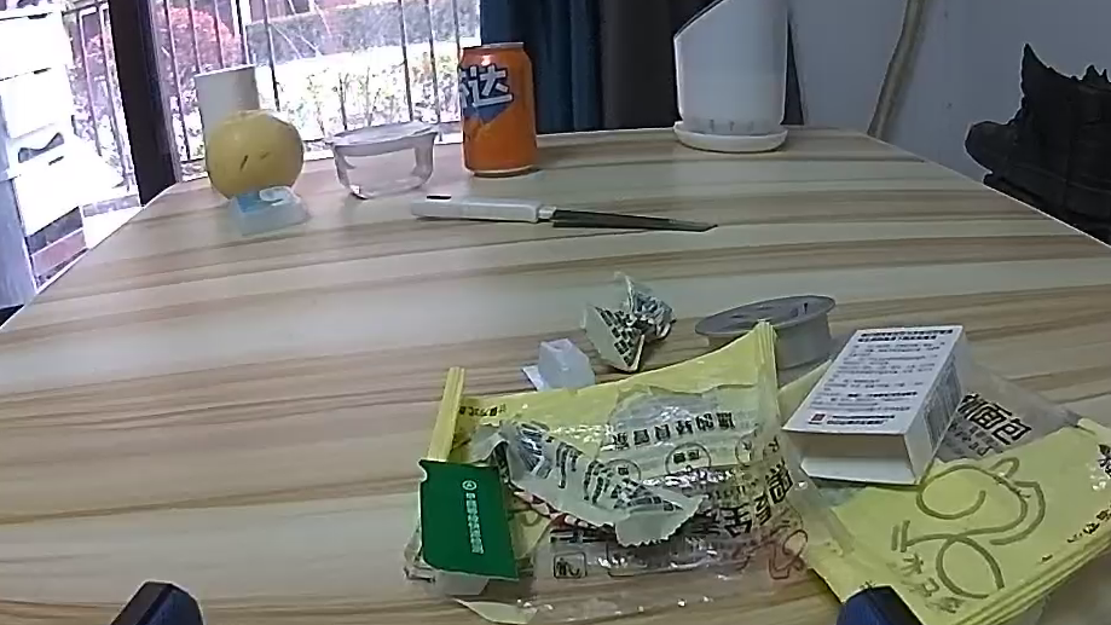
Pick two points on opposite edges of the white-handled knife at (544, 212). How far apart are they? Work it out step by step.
Actual span ≈ 19.5 cm
Endpoints: (412, 205), (701, 222)
Span in the image = sqrt((701 - 412)^2 + (222 - 205)^2) = 289 px
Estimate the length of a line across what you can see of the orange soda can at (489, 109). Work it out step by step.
Actual span ≈ 6.1 cm
Endpoints: (460, 111), (534, 107)
Span in the image = sqrt((534 - 460)^2 + (111 - 107)^2) = 74 px
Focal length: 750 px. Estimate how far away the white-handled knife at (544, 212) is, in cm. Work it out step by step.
Distance from the camera = focal length * actual span / span in the image = 750 * 19.5 / 289 = 50.6 cm
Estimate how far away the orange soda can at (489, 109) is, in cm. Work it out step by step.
Distance from the camera = focal length * actual span / span in the image = 750 * 6.1 / 74 = 61.8 cm
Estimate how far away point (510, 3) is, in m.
1.23
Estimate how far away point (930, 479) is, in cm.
17.3
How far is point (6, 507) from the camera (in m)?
0.23
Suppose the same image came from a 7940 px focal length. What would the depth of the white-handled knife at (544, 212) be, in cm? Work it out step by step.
Distance from the camera = focal length * actual span / span in the image = 7940 * 19.5 / 289 = 535.7 cm
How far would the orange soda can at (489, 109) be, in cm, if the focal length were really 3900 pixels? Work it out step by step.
Distance from the camera = focal length * actual span / span in the image = 3900 * 6.1 / 74 = 321.5 cm
